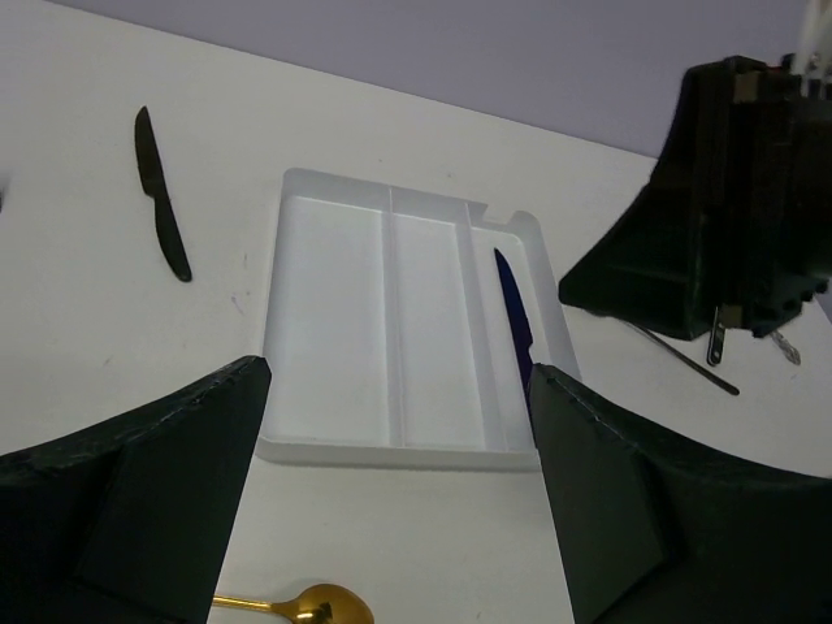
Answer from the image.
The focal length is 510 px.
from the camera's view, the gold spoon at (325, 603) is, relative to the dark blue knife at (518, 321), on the left.
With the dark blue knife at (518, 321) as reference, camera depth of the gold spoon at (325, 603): closer.
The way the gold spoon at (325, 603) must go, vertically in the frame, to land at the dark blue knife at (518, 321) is up.
